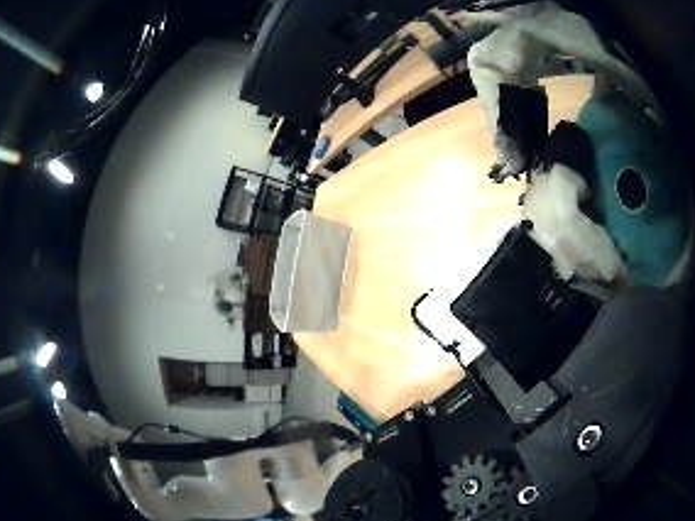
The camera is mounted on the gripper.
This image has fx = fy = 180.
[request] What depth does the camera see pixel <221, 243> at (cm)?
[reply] 230.9 cm
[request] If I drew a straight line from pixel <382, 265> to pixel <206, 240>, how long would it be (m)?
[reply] 2.706 m
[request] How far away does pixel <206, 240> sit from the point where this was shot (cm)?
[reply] 219.7 cm
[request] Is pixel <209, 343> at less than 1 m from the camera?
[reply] No
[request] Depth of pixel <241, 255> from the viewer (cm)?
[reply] 236.3 cm
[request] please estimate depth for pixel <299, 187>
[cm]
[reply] 268.5 cm
